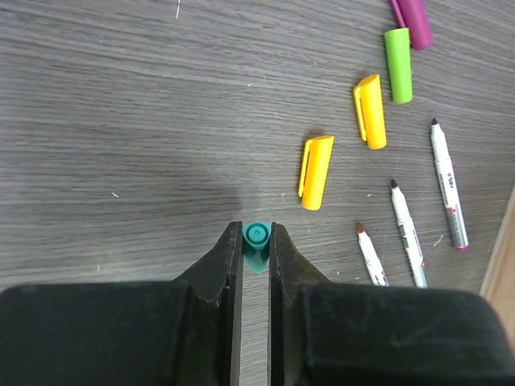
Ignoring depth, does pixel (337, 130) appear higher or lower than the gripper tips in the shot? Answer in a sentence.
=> Pixel (337, 130) is higher in the shot.
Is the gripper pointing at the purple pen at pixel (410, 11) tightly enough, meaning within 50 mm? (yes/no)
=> no
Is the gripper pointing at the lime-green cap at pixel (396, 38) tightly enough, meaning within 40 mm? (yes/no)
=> no
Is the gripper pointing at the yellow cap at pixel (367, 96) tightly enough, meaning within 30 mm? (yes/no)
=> no
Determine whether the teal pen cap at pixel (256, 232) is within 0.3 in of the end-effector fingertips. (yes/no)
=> no
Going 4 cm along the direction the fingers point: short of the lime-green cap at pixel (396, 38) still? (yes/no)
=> yes
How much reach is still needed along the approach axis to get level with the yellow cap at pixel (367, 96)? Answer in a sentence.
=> Projected onto the approach axis, the distance from the fingertips to the yellow cap at pixel (367, 96) comes to 2.8 in.
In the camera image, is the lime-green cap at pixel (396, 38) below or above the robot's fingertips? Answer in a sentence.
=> In the camera image, the lime-green cap at pixel (396, 38) is above the robot's fingertips.
